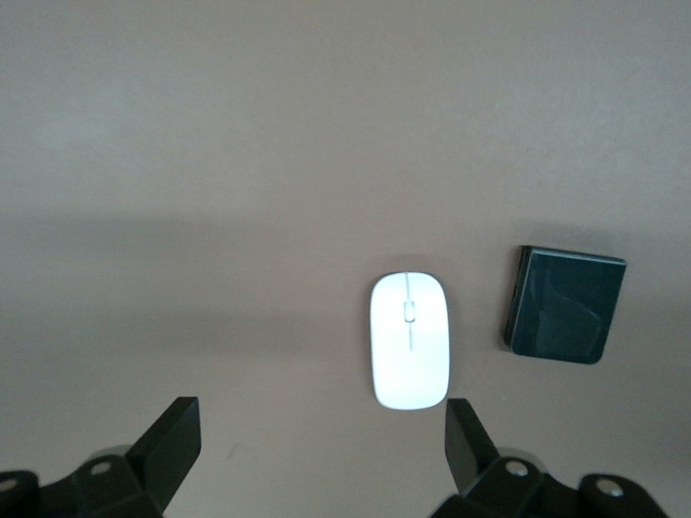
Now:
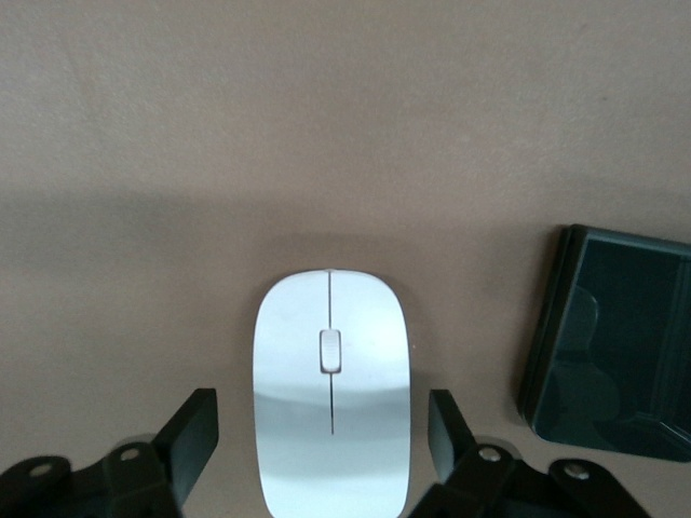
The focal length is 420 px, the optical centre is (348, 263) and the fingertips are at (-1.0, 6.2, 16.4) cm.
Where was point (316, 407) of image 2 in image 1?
[402, 337]
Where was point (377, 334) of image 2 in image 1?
[431, 303]
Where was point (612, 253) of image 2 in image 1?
[548, 260]
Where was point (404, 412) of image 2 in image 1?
[446, 345]
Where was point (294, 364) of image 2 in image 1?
[391, 319]
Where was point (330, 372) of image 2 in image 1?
[409, 322]
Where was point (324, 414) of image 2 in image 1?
[406, 340]
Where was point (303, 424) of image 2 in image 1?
[396, 346]
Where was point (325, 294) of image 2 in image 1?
[405, 284]
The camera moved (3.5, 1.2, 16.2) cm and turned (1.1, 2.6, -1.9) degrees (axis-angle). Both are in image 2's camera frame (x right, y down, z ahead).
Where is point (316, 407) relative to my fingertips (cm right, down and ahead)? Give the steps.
Match in image 1: (402, 337)
Lens distortion: small
Without the rotation = (402, 337) rotated by (-1.1, -2.6, 1.9) degrees = (380, 346)
Disparity in x = 380 − 316 = 64 px
Pixels from centre = 380 − 348 = 32 px
Depth = (focal length × move right − pixels from centre × move ahead) / disparity = (420 × 3.5 − 32 × 16.2) / 64 = (1470 − 518.4) / 64 = 951.6 / 64 = 14.9 cm
Right of the camera = (x − centre x) × depth / focal length = (316 − 348) × 14.9 / 420 = -1.1 cm
Down from the camera = (y − centre y) × depth / focal length = (407 − 263) × 14.9 / 420 = 5.1 cm
Offset = (right, down, depth) − fingertips = (-1.1, 5.1, 14.9) − (-1.0, 6.2, 16.4) = (-0.1, -1.1, -1.5) cm
Between the fingers? maybe
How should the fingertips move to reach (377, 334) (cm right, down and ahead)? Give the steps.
Match in image 1: (431, 303)
Lens distortion: small
Without the rotation = (431, 303) rotated by (-1.1, -2.6, 1.9) degrees = (410, 313)
Disparity in x = 410 − 377 = 33 px
Pixels from centre = 410 − 348 = 62 px
Depth = (focal length × move right − pixels from centre × move ahead) / disparity = (420 × 3.5 − 62 × 16.2) / 33 = (1470 − 1004.4) / 33 = 465.6 / 33 = 14.1 cm
Right of the camera = (x − centre x) × depth / focal length = (377 − 348) × 14.1 / 420 = 1.0 cm
Down from the camera = (y − centre y) × depth / focal length = (334 − 263) × 14.1 / 420 = 2.4 cm
Offset = (right, down, depth) − fingertips = (1.0, 2.4, 14.1) − (-1.0, 6.2, 16.4) = (2.0, -3.8, -2.3) cm
Between the fingers? no
